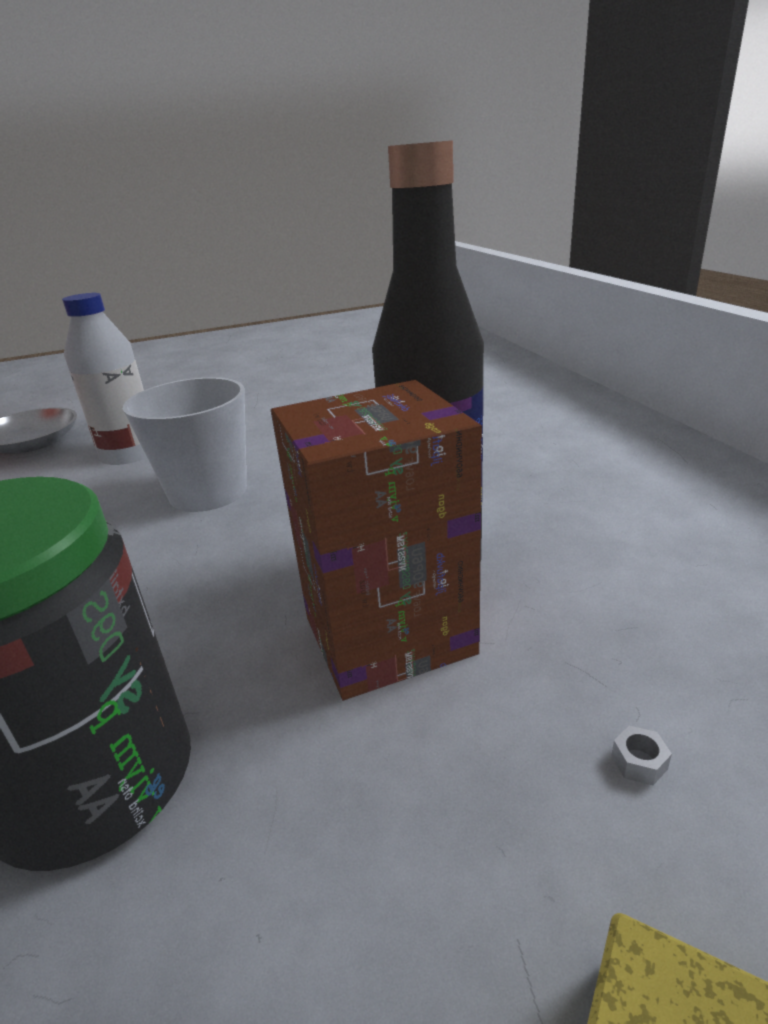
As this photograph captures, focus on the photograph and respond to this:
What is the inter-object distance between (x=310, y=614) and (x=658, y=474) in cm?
29.9

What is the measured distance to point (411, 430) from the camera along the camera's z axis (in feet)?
0.827

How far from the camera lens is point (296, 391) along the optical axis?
27.60 inches

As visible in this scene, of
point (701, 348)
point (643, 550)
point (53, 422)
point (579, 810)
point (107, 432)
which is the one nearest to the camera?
point (579, 810)

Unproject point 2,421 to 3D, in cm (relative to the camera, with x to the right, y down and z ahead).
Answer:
(-39.5, -9.4, 63.3)

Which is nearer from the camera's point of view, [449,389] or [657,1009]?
[657,1009]

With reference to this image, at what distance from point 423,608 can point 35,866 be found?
182mm

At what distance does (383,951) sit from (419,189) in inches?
11.94

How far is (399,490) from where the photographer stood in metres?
0.253

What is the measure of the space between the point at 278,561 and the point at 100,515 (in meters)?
0.197

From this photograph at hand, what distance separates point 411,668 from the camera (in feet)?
0.998

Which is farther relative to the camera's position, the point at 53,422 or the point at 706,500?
the point at 53,422

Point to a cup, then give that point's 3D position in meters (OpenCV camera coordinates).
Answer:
(194, 442), at (-0.135, -0.049, 0.435)

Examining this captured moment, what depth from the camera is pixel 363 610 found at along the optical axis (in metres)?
0.276

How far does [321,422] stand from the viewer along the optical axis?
0.267 metres

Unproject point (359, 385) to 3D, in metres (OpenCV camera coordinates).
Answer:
(-0.028, -0.146, 0.703)

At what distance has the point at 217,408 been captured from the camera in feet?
1.412

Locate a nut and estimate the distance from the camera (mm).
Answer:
(635, 764), 245 mm

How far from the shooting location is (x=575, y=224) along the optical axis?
2.448 meters
